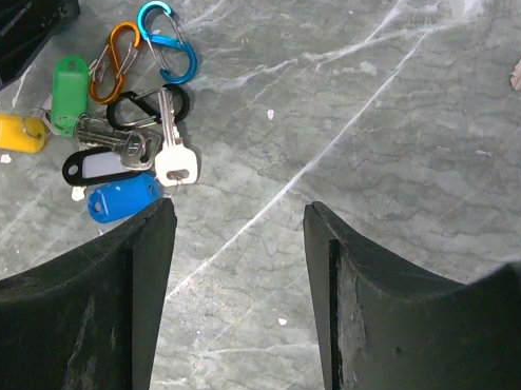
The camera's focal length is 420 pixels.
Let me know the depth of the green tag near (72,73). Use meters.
The estimated depth of the green tag near (72,73) from the camera is 0.249 meters.
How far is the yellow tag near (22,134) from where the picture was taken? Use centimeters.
The depth of the yellow tag near (22,134) is 25.9 centimeters.
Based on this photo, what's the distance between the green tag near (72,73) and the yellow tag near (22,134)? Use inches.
The Euclidean distance from the green tag near (72,73) to the yellow tag near (22,134) measures 2.1 inches.
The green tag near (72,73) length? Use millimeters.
Along its longest axis, the green tag near (72,73) measures 48 millimeters.
